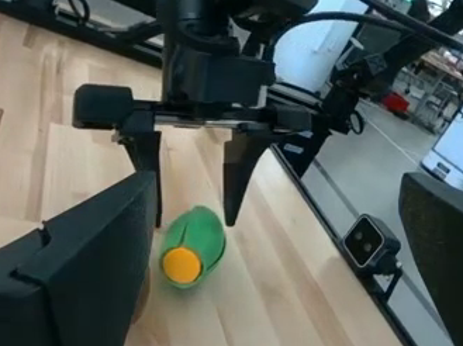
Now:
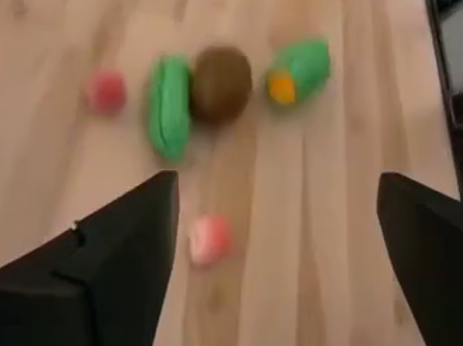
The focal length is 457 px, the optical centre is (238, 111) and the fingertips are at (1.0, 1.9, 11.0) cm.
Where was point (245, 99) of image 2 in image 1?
[145, 292]
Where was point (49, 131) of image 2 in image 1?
out of view
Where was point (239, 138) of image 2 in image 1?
[147, 343]
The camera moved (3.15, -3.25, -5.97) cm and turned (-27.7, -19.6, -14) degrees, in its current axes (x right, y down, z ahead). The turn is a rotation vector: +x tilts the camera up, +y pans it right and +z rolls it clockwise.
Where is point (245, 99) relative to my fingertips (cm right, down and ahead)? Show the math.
Match in image 1: (145, 292)
Lens distortion: small
Corrected for the turn = (145, 292) rotated by (27.7, 19.6, 14) degrees = (294, 54)
Parallax in x = 294 - 245 = 49 px
Pixels from centre = 294 - 238 = 56 px
Depth = (focal length * move right - pixels from centre * move ahead) / parallax = (457 * 3.15 - 56 * (-5.97)) / 49 = (1439.55 - (-334.32)) / 49 = 1773.87 / 49 = 36.2 cm
Right of the camera = (x - centre x) * depth / focal length = (245 - 238) * 36.2 / 457 = 0.6 cm
Down from the camera = (y - centre y) * depth / focal length = (99 - 111) * 36.2 / 457 = -1.0 cm
Offset = (right, down, depth) - fingertips = (0.6, -1.0, 36.2) - (1.0, 1.9, 11.0) = (-0.4, -2.9, 25.2) cm
Between the fingers? no
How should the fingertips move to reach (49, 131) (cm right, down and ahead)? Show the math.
Match in image 1: out of view, so can't triangulate
Depth by eye: about 30.1 cm
Right of the camera = (x - centre x) * depth / focal length = (49 - 238) * 30.1 / 457 = -12.4 cm
Down from the camera = (y - centre y) * depth / focal length = (131 - 111) * 30.1 / 457 = 1.3 cm
Offset = (right, down, depth) - fingertips = (-12.4, 1.3, 30.1) - (1.0, 1.9, 11.0) = (-13.4, -0.6, 19.1) cm
Between the fingers? no
